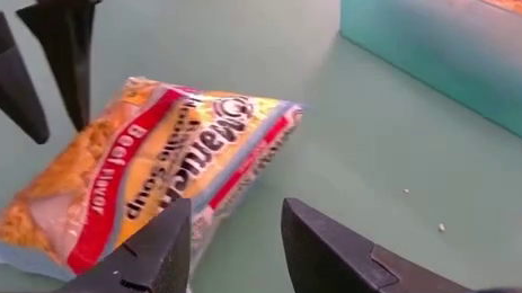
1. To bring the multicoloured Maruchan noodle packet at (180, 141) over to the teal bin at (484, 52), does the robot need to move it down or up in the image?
up
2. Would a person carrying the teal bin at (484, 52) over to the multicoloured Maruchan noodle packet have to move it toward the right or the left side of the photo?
left
